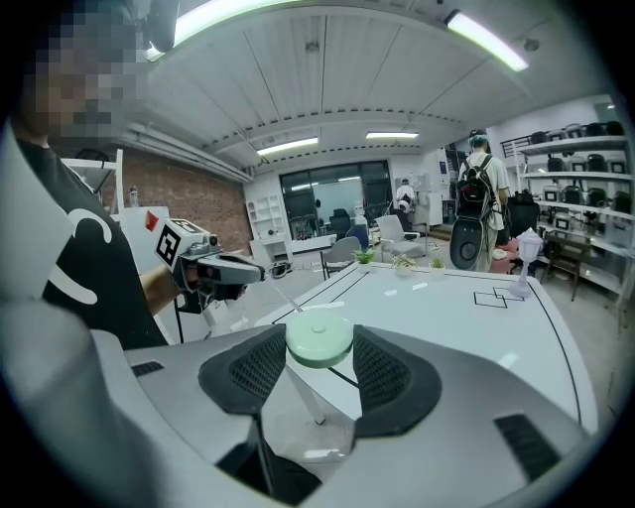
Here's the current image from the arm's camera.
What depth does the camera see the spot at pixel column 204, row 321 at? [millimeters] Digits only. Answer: 1413
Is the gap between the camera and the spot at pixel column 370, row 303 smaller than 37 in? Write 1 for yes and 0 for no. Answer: 1
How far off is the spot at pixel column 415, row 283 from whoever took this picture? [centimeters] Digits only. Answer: 47.7
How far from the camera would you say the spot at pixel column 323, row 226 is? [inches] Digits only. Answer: 184.4
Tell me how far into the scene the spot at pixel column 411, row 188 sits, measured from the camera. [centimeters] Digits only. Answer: 345.9
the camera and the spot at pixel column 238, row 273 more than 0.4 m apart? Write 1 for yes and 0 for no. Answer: 0
